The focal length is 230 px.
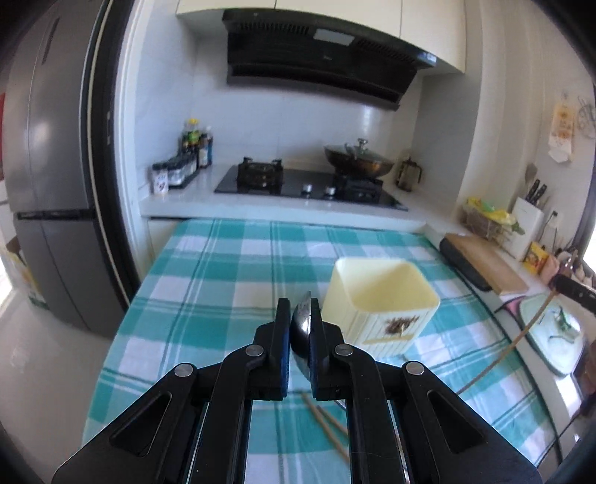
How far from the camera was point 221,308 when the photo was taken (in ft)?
1.341

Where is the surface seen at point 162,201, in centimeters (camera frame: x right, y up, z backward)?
(-43.3, 14.5, -65.1)

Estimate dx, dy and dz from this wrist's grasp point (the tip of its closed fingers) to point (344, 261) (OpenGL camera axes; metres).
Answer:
(0.080, 0.010, -0.245)

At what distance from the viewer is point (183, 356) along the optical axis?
304 mm

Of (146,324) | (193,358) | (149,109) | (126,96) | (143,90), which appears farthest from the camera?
(149,109)

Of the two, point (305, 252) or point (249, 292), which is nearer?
point (249, 292)

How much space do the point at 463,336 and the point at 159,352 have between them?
609 millimetres

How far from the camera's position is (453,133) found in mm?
809

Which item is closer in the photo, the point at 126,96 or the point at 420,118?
the point at 126,96

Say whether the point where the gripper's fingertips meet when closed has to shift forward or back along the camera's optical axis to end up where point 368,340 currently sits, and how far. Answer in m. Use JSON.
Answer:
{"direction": "forward", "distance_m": 0.179}

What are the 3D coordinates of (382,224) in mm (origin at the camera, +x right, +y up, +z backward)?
(302, 76, -764)

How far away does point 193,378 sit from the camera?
0.211 ft

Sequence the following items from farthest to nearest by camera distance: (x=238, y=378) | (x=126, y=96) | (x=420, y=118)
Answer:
(x=420, y=118) → (x=126, y=96) → (x=238, y=378)

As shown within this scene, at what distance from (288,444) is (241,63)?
4.049 ft

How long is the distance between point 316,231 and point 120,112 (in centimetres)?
70.1

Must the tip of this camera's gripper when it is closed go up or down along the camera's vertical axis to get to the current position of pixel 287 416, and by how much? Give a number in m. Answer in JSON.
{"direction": "down", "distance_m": 0.197}

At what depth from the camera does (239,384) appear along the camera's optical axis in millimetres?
63

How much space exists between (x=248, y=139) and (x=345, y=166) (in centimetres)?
55.0

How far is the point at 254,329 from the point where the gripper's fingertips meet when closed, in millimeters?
281

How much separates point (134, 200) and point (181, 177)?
22.1 cm

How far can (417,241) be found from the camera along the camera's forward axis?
74.8cm

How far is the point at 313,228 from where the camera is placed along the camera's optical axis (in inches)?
28.19

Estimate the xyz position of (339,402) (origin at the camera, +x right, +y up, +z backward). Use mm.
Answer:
(62, -226, -274)

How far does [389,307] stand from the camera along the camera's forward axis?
0.412 meters

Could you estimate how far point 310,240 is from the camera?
662mm

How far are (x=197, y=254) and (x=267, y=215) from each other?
25.9 cm
